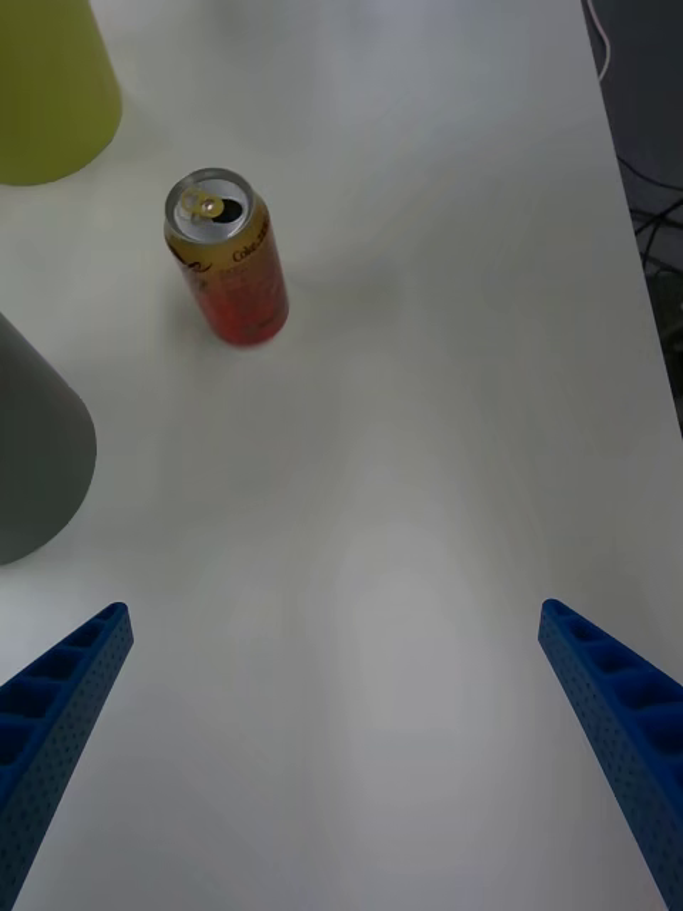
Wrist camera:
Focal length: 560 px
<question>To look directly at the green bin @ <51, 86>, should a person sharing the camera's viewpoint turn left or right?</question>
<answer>left</answer>
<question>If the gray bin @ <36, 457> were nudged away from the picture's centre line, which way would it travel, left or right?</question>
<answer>left</answer>
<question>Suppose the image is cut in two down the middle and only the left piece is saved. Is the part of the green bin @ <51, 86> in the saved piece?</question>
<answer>yes</answer>
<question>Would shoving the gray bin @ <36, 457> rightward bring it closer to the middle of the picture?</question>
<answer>yes</answer>
